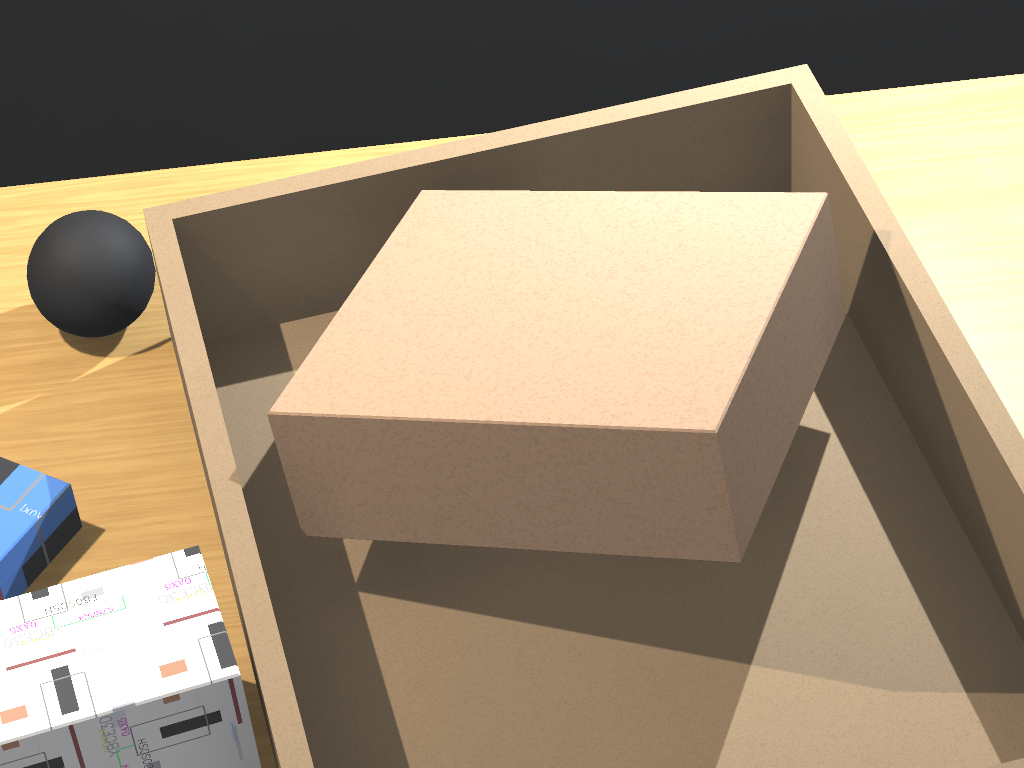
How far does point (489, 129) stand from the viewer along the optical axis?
1577 mm

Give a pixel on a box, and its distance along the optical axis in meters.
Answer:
(567, 372), 0.997 meters

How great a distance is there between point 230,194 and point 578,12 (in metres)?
0.44

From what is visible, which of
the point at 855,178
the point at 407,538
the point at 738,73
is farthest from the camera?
the point at 738,73

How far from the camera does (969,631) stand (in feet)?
3.36

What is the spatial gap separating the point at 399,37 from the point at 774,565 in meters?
0.57

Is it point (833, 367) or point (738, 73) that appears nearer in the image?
point (833, 367)

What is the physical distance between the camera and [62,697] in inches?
36.92

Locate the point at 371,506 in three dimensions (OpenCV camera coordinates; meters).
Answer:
(-0.055, 0.048, 1.025)

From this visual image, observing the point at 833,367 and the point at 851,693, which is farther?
the point at 833,367

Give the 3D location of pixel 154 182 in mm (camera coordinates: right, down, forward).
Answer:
(-171, -97, 1267)

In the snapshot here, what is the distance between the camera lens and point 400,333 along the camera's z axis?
1044 mm

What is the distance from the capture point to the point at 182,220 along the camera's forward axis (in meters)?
1.13

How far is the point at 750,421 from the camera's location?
0.98 metres

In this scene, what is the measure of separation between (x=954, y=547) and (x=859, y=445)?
68 mm

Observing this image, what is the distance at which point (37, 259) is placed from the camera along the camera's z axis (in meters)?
1.16

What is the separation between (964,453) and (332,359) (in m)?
0.25

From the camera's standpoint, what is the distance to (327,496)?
1030mm
